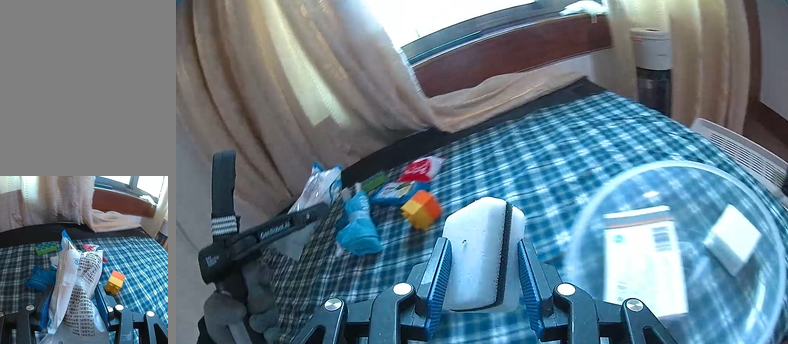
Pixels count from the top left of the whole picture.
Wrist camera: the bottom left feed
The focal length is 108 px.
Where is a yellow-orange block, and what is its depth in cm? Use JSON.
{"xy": [115, 282], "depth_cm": 21.2}
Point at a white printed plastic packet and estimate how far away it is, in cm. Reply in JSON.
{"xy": [80, 276], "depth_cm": 10.3}
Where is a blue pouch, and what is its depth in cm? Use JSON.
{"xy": [40, 278], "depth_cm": 21.0}
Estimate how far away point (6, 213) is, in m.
0.307
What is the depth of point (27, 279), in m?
0.229
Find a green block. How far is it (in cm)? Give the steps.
Pixel: (45, 248)
Edge pixels: (34, 250), (57, 244)
Apparent size = sqrt((57 - 34)^2 + (250 - 244)^2) = 24 px
True size ≈ 6.6 cm
Distance = focal length * true size / apparent size = 108 * 6.6 / 24 = 29.7 cm
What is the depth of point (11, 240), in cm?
32.2
